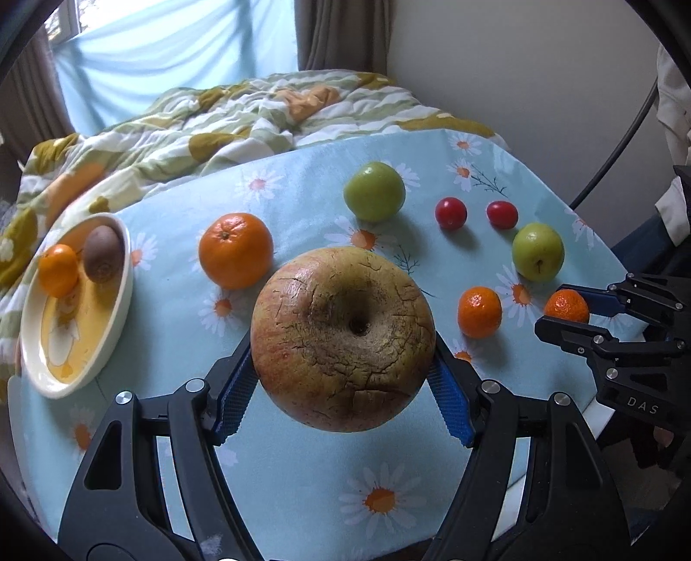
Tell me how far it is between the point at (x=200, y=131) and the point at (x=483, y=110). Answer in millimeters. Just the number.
956
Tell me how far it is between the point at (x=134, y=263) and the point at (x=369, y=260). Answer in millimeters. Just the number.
245
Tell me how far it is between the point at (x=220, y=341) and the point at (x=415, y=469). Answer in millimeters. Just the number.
162
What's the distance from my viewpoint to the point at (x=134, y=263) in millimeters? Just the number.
205
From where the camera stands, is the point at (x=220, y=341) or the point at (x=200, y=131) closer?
point at (x=220, y=341)
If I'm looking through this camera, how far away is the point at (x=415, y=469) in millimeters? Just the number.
138
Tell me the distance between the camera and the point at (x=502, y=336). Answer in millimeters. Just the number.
187
